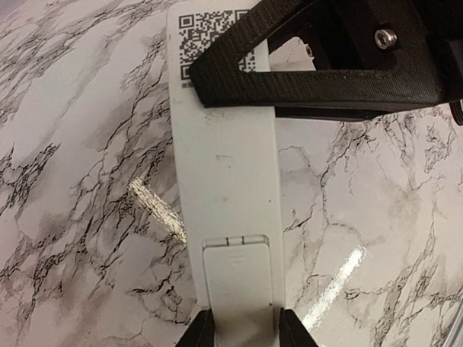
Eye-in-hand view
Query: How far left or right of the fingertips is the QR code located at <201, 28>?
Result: left by 1.6 cm
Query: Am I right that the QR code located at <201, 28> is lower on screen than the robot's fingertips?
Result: no
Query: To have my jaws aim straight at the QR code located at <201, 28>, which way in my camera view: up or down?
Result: up
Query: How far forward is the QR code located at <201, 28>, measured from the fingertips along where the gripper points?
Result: ~2.8 cm
